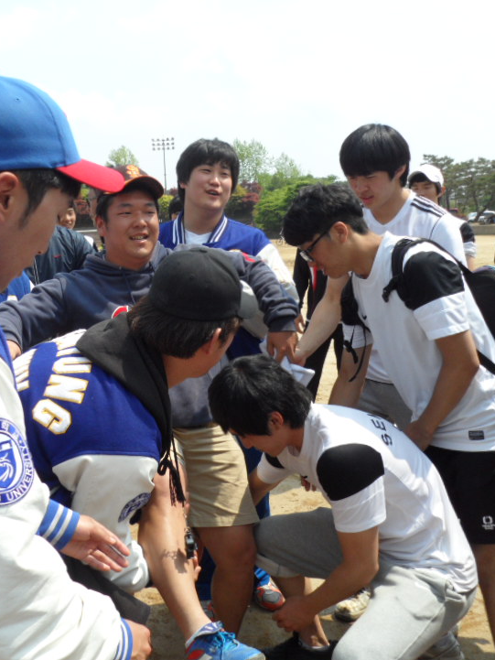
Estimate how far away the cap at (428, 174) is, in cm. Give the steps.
Opposite edges: (408, 176), (444, 179)
Real size: about 19.6 cm
Size in pixels = sqrt((444 - 408)^2 + (179 - 176)^2) = 36 px
Focal length: about 700 px
Depth = focal length * real size / size in pixels = 700 * 19.6 / 36 = 381.1 cm
